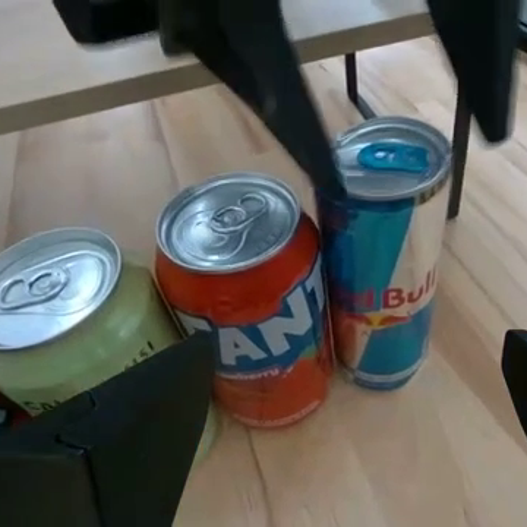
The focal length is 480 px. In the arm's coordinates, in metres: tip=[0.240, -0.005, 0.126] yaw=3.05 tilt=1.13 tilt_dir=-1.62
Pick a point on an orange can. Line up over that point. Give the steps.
Orange can: at (248, 294)
Spot straight below the gripper: (374, 525)
Gap right in the image ~ -0.039 m
Gap up in the image ~ 0.046 m
Image right, in the arm's axes = (cos(yaw), sin(yaw)) = (cos(3.05), sin(3.05)) = (-0.996, 0.091)
Image up, in the arm's axes = (-sin(yaw), cos(yaw)) = (-0.091, -0.996)
Move = gap right * image right + gap up * image up = -0.039 * (-0.996, 0.091) + 0.046 * (-0.091, -0.996) = (0.035, -0.049) m
Goal = tip + move = (0.240, -0.005) + (0.035, -0.049) = (0.275, -0.054) m
Distance to move = sqrt(0.035**2 + (-0.049)**2) = 0.060 m
Already lined up (within 0.02 m)? 0.060 >= 0.02, so no
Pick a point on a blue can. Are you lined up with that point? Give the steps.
Blue can: at (390, 255)
Spot straight below the gripper: (374, 525)
Gap right in the image ~ 0.013 m
Gap up in the image ~ 0.065 m
Image right, in the arm's axes = (cos(yaw), sin(yaw)) = (cos(3.05), sin(3.05)) = (-0.996, 0.091)
Image up, in the arm's axes = (-sin(yaw), cos(yaw)) = (-0.091, -0.996)
Move = gap right * image right + gap up * image up = 0.013 * (-0.996, 0.091) + 0.065 * (-0.091, -0.996) = (-0.019, -0.064) m
Goal = tip + move = (0.240, -0.005) + (-0.019, -0.064) = (0.221, -0.069) m
Distance to move = sqrt((-0.019)**2 + (-0.064)**2) = 0.067 m
Lined up (within 0.02 m)? 0.067 >= 0.02, so no
